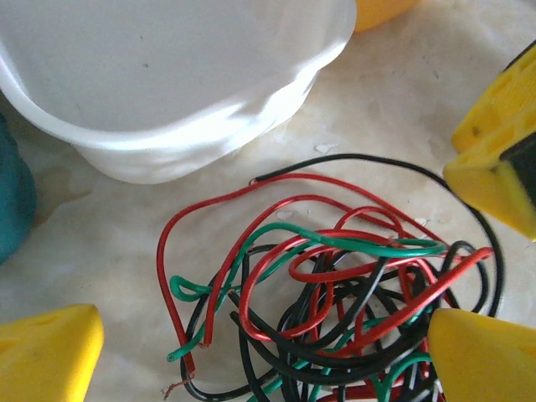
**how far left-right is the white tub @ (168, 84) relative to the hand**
Left: 0.060 m.

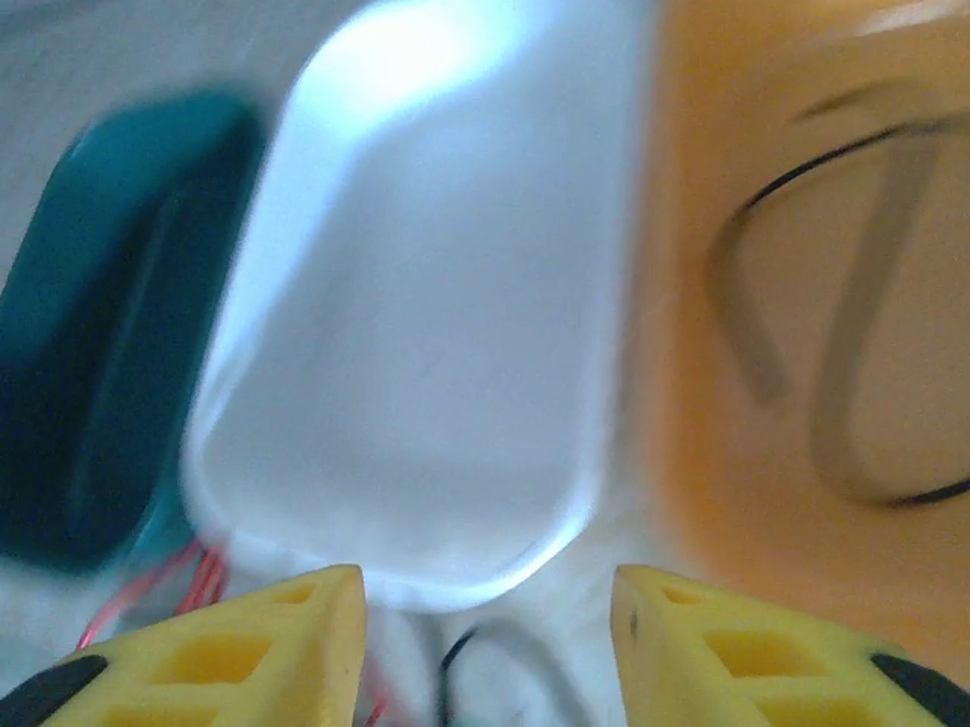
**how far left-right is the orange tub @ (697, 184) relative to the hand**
Right: 0.088 m.

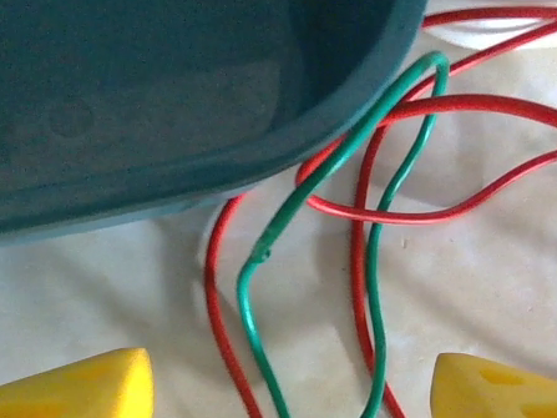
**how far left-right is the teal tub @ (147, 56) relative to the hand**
Left: 0.042 m.

